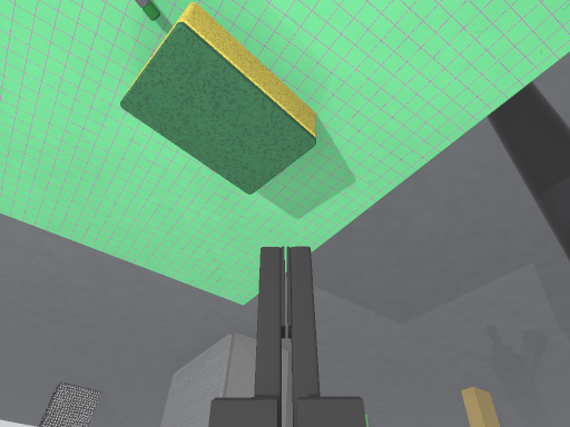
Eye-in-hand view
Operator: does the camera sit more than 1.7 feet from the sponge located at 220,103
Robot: Nope
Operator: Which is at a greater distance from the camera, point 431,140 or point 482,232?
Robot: Point 482,232
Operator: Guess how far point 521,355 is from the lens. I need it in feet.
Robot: 6.5 feet
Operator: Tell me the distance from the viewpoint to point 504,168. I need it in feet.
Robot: 3.6 feet
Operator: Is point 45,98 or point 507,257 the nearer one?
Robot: Point 45,98
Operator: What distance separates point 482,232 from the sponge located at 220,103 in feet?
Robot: 4.3 feet
